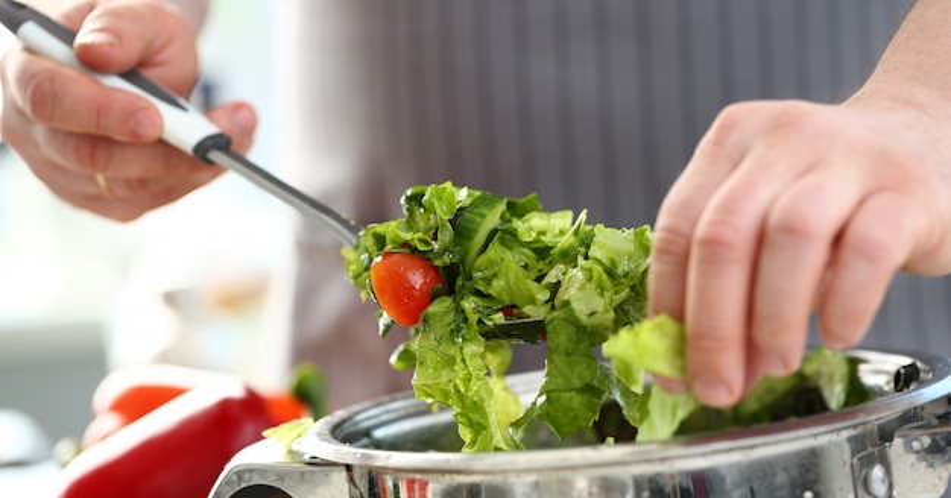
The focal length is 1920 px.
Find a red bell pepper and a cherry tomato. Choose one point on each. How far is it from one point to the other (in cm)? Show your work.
Red bell pepper: at (160, 390), depth ≈ 106.9 cm
Cherry tomato: at (403, 284), depth ≈ 68.8 cm
Offset across the image ≈ 16.3 cm
Depth offset = 106.9 - 68.8 = 38.1 cm
Total distance = √(offset across the image² + depth offset²) = √(16.3² + 38.1²) = 41.4 cm
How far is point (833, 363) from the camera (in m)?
0.752
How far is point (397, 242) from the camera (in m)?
0.704
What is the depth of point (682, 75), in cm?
102.1
